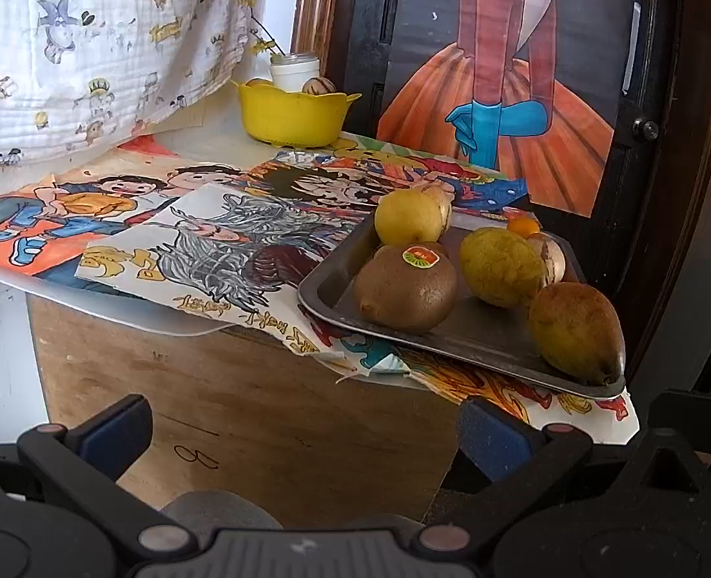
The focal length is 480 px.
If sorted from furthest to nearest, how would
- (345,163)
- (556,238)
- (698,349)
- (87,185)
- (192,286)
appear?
(698,349)
(345,163)
(556,238)
(87,185)
(192,286)

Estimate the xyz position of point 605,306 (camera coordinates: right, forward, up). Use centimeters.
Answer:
(14.5, 24.9, -1.0)

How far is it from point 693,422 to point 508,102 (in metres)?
1.08

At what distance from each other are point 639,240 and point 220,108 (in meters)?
1.05

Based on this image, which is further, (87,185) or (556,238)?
(556,238)

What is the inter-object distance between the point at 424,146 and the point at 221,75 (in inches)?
22.81

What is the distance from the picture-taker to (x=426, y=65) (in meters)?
1.04

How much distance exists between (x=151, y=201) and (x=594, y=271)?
45.80 inches

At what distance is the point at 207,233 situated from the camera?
35.8cm

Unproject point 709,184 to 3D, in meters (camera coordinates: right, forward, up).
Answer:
(0.747, 0.779, 0.211)

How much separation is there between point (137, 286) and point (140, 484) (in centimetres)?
36.4

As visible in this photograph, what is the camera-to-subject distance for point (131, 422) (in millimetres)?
118

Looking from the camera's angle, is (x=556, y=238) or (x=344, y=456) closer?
(x=344, y=456)

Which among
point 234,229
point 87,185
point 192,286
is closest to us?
point 192,286

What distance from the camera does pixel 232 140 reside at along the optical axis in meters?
0.73

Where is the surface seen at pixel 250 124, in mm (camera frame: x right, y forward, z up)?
(-169, 742, 272)

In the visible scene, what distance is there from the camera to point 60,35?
0.32 metres

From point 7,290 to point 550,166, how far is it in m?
1.15

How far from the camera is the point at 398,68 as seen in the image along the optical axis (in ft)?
3.45

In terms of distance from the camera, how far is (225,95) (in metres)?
0.77

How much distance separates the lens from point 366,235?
0.39m

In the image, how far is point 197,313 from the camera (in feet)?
0.76
